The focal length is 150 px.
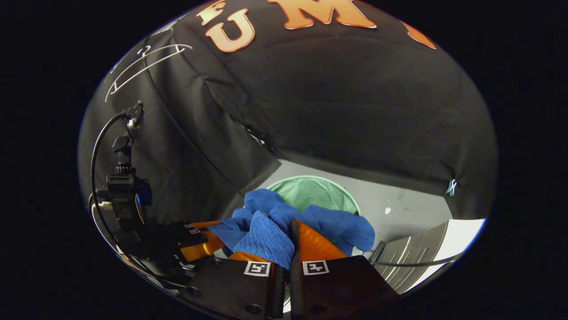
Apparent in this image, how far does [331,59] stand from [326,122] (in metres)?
0.32

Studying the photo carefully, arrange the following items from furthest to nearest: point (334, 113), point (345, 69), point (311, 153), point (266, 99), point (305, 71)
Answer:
1. point (311, 153)
2. point (266, 99)
3. point (334, 113)
4. point (305, 71)
5. point (345, 69)

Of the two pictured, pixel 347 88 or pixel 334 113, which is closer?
pixel 347 88

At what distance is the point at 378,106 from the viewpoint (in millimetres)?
428

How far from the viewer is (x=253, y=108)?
2.317 ft

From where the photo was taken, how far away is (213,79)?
1.934 feet

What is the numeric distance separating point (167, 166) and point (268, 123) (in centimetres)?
63.1

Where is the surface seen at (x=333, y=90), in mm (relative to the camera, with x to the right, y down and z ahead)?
(183, -319, 462)

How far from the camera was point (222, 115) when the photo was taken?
2.333ft

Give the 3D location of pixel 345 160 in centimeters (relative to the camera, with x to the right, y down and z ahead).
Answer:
(32.6, -1.5, 72.2)

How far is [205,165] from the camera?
722mm

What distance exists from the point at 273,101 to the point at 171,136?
57.3 cm

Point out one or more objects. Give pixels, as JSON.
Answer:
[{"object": "green hamper", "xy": [315, 191]}, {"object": "blue garment", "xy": [266, 226]}]

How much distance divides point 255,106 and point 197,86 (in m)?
0.38

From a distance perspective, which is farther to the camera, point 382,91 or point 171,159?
point 171,159

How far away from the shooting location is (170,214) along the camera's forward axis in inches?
23.62

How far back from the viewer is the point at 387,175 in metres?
0.65

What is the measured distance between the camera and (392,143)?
505mm
